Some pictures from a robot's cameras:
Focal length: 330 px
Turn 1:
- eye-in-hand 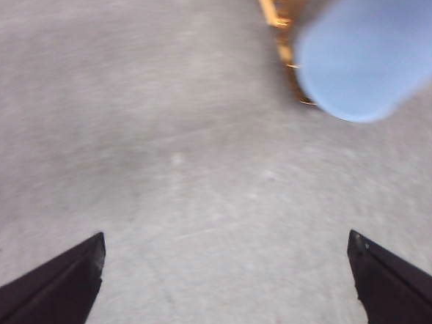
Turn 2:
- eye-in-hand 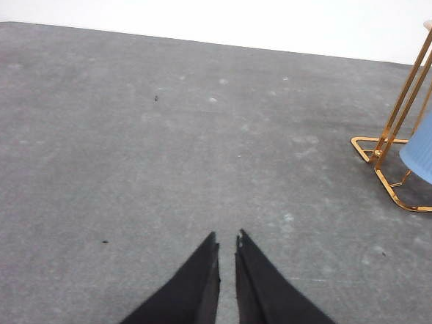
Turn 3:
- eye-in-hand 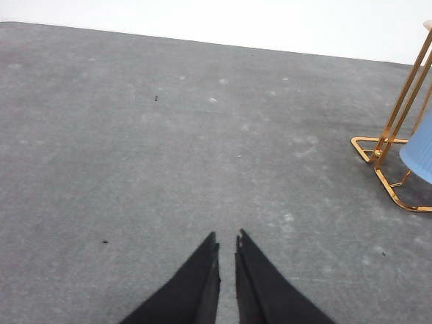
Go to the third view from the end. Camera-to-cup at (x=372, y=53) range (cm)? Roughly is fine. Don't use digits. nineteen centimetres
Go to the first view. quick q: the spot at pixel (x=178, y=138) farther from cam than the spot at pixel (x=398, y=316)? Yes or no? yes
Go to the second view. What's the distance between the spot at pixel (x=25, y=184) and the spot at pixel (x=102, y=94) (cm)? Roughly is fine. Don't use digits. nineteen centimetres
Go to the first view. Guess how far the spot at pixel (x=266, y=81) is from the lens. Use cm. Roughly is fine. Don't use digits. twenty-nine centimetres
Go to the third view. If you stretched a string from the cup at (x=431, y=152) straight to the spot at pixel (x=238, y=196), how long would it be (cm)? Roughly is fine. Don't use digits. seventeen centimetres
